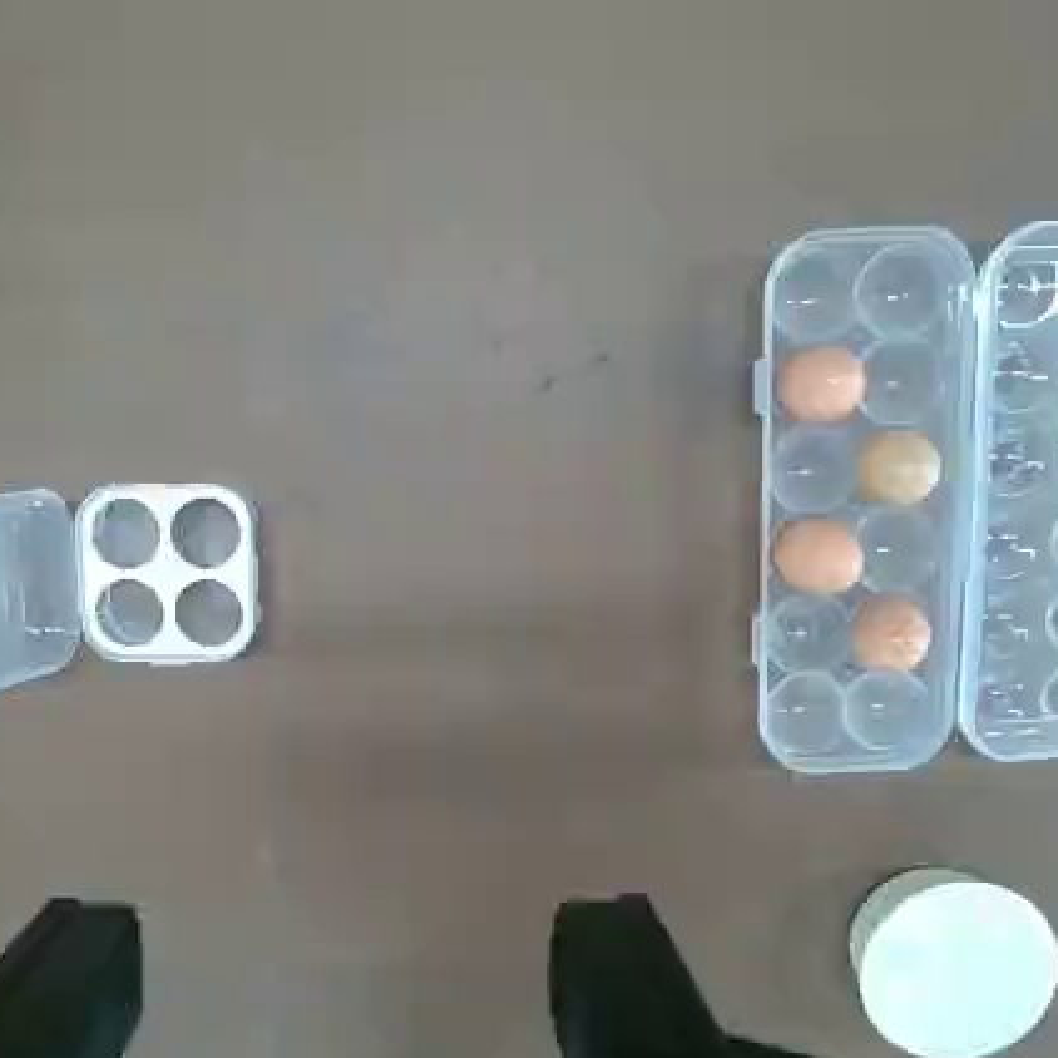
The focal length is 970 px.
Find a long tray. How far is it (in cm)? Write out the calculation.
Location: (861, 502)
Opposite edges: (980, 272), (980, 750)
Apparent span = 750 - 272 = 478 px
Actual span: about 26.5 cm
Distance from the camera = focal length * actual span / apparent span = 970 * 26.5 / 478 = 53.8 cm
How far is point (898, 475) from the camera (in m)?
0.521
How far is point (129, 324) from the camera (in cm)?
55.4
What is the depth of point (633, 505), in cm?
56.7
